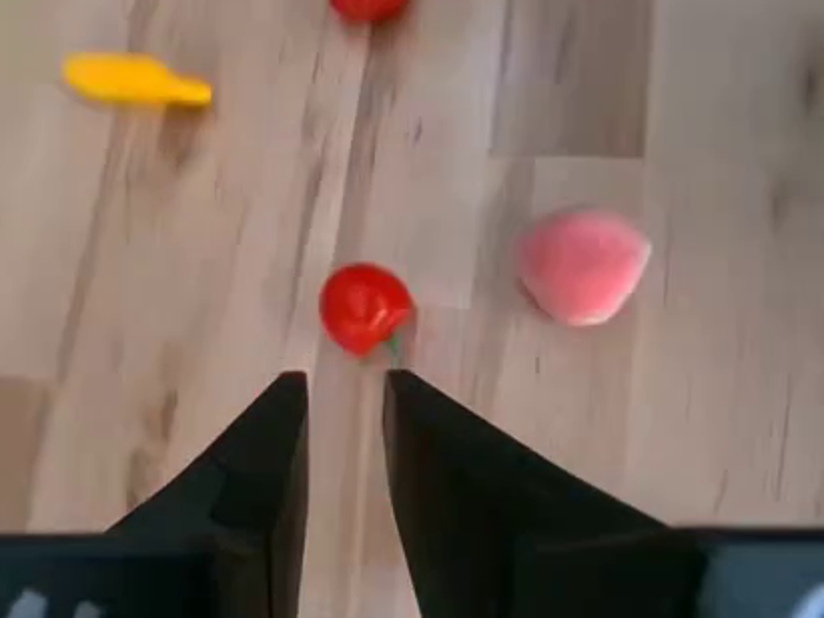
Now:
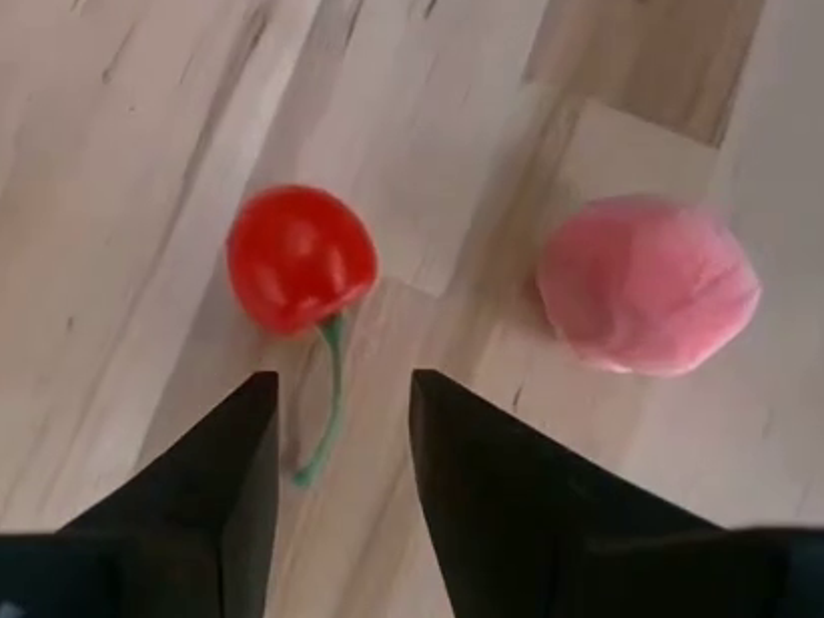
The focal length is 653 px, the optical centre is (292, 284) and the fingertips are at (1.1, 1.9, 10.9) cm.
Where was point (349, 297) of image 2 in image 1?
[393, 321]
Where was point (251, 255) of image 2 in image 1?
[332, 311]
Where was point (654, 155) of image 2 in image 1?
[594, 177]
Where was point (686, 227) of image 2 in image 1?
[582, 222]
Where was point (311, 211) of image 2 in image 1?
[362, 276]
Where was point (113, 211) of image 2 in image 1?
[257, 310]
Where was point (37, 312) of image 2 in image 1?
[226, 380]
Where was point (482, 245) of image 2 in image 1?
[486, 269]
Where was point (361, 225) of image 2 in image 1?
[395, 276]
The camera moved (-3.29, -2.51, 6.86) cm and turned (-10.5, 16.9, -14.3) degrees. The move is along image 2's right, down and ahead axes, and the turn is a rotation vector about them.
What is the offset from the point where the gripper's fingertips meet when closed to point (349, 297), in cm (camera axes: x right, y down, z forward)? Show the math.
Same point in image 1: (393, 321)
Lens distortion: small
With the camera's turn undone = (393, 321) rotated by (10.5, -16.9, 14.3) degrees = (203, 201)
Parallax in x = 203 - 349 = -146 px
Pixels from centre = 203 - 292 = -89 px
Depth = (focal length × move right - pixels from centre × move ahead) / parallax = (653 × (-3.29) - (-89) × 6.86) / (-146) = (-2148.37 - (-610.54)) / (-146) = -1537.83 / (-146) = 10.5 cm
Right of the camera = (x - centre x) × depth / focal length = (349 - 292) × 10.5 / 653 = 0.9 cm
Down from the camera = (y - centre y) × depth / focal length = (297 - 284) × 10.5 / 653 = 0.2 cm
From the fingertips = (right, down, depth) - fingertips = (0.9, 0.2, 10.5) - (1.1, 1.9, 10.9) = (-0.2, -1.7, -0.4) cm
Is that point where the fingertips would close? maybe
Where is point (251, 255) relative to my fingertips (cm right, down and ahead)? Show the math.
Same point in image 1: (332, 311)
Lens distortion: small
With the camera's turn undone = (332, 311) rotated by (10.5, -16.9, 14.3) degrees = (145, 175)
Parallax in x = 145 - 251 = -106 px
Pixels from centre = 145 - 292 = -147 px
Depth = (focal length × move right - pixels from centre × move ahead) / parallax = (653 × (-3.29) - (-147) × 6.86) / (-106) = (-2148.37 - (-1008.42)) / (-106) = -1139.95 / (-106) = 10.8 cm
Right of the camera = (x - centre x) × depth / focal length = (251 - 292) × 10.8 / 653 = -0.7 cm
Down from the camera = (y - centre y) × depth / focal length = (255 - 284) × 10.8 / 653 = -0.5 cm
From the fingertips = (right, down, depth) - fingertips = (-0.7, -0.5, 10.8) - (1.1, 1.9, 10.9) = (-1.8, -2.4, -0.1) cm
Is that point where the fingertips would close? no
